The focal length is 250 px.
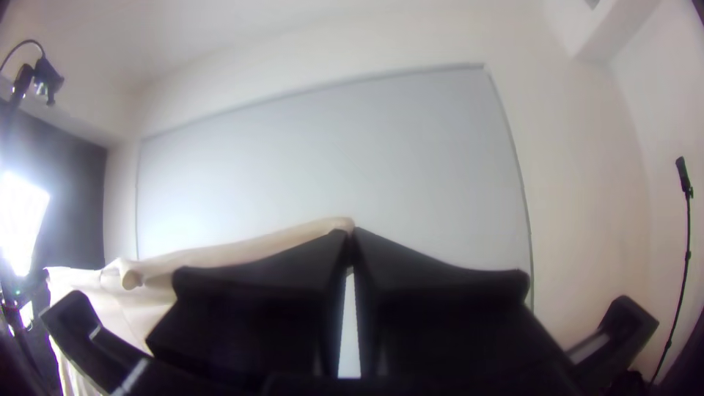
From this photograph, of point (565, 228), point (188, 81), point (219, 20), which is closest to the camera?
point (565, 228)

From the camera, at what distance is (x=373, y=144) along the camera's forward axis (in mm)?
898

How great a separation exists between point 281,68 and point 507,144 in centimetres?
99.3

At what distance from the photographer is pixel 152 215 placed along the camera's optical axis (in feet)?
3.238

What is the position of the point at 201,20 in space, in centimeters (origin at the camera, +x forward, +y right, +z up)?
(95.1, -77.4, 75.5)

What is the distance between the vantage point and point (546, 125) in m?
0.814

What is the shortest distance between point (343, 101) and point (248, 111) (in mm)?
418

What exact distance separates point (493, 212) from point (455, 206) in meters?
0.150

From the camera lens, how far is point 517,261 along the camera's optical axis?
728 mm

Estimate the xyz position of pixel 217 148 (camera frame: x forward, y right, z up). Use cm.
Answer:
(99.8, -59.6, 8.7)

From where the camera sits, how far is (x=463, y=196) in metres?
0.813

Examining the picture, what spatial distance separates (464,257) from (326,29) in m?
1.114

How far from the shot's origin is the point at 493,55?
91.3 centimetres

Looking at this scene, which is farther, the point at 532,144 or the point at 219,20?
the point at 219,20

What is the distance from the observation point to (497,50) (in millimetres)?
916

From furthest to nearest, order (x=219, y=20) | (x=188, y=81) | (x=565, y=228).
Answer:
(x=188, y=81) > (x=219, y=20) > (x=565, y=228)

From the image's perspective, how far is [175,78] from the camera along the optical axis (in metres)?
1.153

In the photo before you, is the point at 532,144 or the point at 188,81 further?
the point at 188,81

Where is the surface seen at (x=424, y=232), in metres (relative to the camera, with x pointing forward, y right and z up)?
(0.806, 0.244, -0.215)

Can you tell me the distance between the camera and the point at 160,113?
111.5 cm

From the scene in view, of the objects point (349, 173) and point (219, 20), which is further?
point (219, 20)

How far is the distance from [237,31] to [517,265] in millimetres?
1657

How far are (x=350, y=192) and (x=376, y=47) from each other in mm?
622
